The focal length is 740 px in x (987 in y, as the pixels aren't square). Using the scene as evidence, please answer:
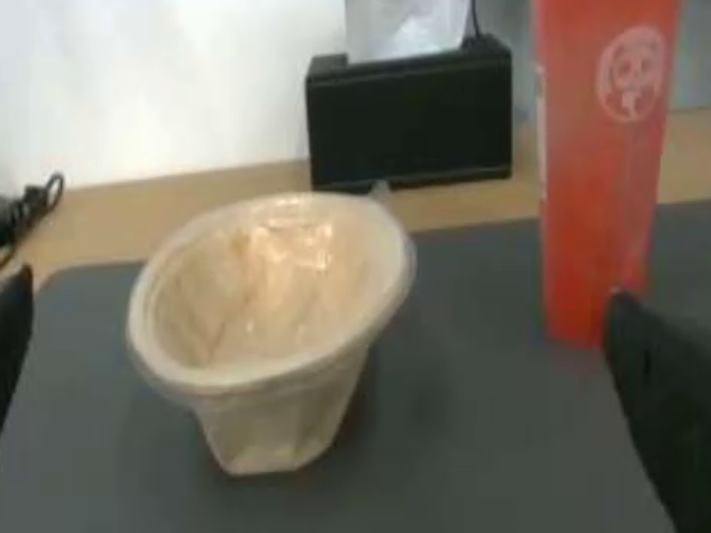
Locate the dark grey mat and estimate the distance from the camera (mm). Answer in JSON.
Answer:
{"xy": [440, 481], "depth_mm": 361}

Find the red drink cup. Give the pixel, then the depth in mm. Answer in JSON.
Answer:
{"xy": [605, 95], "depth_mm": 408}

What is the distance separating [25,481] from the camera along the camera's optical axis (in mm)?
384

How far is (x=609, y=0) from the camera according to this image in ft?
1.291

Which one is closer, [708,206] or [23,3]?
[708,206]

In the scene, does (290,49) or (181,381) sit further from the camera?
(290,49)

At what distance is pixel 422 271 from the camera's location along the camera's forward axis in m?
0.568

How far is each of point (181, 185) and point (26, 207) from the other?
17.5cm

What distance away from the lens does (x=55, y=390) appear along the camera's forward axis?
0.465 metres

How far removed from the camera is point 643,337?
0.118m

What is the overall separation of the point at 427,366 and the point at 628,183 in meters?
0.133

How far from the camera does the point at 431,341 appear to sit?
475mm

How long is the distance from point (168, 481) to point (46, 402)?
12.5 centimetres

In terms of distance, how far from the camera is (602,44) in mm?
401

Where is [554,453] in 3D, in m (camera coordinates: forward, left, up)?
(0.374, -0.096, -0.069)

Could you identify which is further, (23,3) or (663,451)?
(23,3)

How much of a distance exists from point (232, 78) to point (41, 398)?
0.479 meters

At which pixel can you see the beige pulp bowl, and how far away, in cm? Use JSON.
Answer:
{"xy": [271, 320], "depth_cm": 46.1}

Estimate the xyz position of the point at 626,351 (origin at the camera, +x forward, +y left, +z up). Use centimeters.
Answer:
(12.2, -4.2, -1.0)

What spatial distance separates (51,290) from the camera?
604 mm
